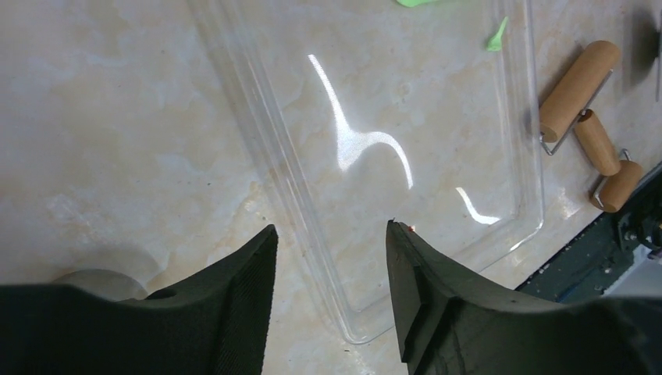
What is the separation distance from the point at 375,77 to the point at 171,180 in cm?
16.2

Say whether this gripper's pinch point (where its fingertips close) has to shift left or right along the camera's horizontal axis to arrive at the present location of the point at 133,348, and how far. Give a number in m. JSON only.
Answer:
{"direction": "left", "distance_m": 0.030}

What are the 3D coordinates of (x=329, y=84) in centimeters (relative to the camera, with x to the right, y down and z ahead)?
(-0.5, -7.4, 24.3)

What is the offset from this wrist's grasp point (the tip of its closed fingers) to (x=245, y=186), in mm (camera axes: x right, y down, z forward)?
(-64, -20, 86)

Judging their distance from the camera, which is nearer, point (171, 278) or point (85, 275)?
point (85, 275)

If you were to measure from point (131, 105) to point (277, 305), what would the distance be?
175mm

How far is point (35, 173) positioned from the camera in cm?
18.6

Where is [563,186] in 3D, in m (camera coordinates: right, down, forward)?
(0.257, -0.001, 0.379)

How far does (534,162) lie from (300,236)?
25.9 centimetres

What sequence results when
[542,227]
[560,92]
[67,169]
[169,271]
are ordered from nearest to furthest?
[67,169] < [169,271] < [560,92] < [542,227]

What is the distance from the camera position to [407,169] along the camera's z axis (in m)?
0.287

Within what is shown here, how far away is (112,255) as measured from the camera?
0.694 ft

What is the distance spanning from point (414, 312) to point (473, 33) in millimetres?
259

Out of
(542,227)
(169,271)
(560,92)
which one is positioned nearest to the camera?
(169,271)

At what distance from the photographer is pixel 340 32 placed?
0.237 meters

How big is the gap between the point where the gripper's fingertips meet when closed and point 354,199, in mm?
125

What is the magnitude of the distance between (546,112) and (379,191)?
0.178 m

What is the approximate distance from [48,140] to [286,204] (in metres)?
0.145

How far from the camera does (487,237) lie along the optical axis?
1.140 ft

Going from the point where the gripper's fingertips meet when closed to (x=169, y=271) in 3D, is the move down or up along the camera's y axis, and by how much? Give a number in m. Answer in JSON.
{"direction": "down", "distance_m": 0.038}

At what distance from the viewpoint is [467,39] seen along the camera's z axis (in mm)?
281

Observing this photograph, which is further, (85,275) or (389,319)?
(389,319)

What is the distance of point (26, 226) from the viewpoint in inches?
7.49

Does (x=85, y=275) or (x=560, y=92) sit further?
(x=560, y=92)

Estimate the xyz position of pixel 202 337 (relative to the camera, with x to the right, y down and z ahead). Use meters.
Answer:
(-0.026, 0.029, 0.065)

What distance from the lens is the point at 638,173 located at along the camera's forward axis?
1.258ft

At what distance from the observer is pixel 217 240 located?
0.236 m
